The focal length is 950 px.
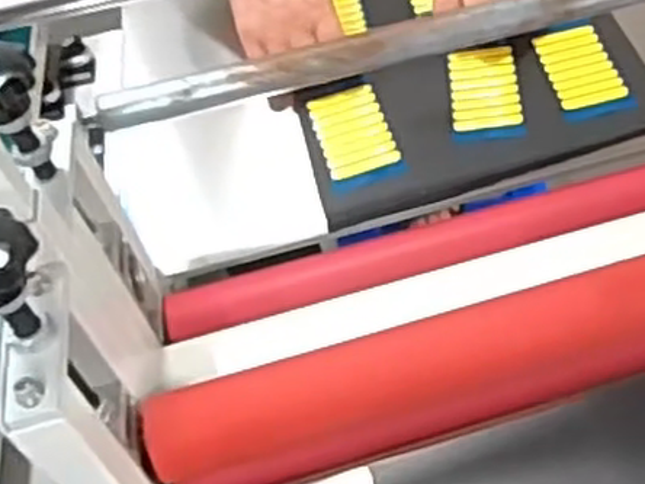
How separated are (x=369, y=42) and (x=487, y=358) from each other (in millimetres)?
212

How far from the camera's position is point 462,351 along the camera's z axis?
0.577 metres

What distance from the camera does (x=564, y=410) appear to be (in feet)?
1.771

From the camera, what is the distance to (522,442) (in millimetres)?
536

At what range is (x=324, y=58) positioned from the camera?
611mm

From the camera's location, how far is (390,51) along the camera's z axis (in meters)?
0.608

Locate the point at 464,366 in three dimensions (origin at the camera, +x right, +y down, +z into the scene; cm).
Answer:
(8.7, 7.6, 57.7)

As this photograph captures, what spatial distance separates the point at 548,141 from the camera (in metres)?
0.692

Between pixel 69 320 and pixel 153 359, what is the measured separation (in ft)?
0.447

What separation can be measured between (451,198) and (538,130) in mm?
88

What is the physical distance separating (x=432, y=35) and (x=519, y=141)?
13.2 centimetres

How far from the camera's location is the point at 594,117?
688 millimetres

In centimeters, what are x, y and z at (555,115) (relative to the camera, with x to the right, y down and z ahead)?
(17.7, -9.6, 69.8)

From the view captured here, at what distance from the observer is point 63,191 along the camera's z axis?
0.560 metres

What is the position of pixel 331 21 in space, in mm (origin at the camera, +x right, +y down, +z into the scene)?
(9, -170, 735)

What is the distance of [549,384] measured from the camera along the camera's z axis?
580 millimetres
